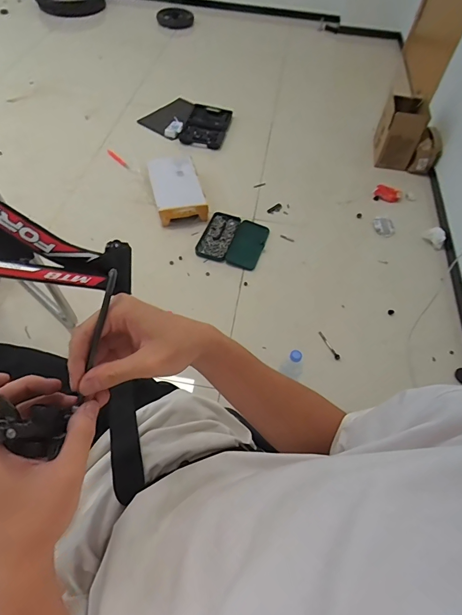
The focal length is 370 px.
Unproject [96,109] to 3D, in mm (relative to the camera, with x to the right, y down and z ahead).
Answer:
(-711, -1043, 2050)

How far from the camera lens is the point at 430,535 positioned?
0.631ft

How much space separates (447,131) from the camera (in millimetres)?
1521

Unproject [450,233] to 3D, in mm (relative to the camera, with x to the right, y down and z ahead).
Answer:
(818, -272, 1430)

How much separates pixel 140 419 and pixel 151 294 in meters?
0.915

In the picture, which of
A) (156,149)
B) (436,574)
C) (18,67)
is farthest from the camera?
(18,67)

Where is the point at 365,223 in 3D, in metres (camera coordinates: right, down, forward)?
(0.558, -0.346, 1.592)

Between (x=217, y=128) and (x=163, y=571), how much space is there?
6.339 ft

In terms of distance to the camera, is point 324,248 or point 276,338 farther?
point 324,248

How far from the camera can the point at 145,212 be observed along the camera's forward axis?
5.053 ft

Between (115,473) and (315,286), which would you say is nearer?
(115,473)

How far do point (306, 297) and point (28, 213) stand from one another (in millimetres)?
1230

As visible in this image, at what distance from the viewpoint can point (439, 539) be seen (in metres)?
0.190

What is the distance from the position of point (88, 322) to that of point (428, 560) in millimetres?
273

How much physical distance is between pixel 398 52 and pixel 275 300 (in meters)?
1.999

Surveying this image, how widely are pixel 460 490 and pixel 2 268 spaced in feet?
2.821

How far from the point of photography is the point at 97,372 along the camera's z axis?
29.7cm

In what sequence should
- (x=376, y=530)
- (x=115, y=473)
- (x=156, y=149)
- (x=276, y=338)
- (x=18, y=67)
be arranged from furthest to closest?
(x=18, y=67), (x=156, y=149), (x=276, y=338), (x=115, y=473), (x=376, y=530)

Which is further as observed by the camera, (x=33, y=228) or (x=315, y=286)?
(x=315, y=286)

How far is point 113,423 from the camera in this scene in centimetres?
43.0

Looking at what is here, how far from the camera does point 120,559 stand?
0.302 metres

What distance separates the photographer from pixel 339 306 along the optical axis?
4.426 ft

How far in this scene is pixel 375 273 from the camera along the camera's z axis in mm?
1453
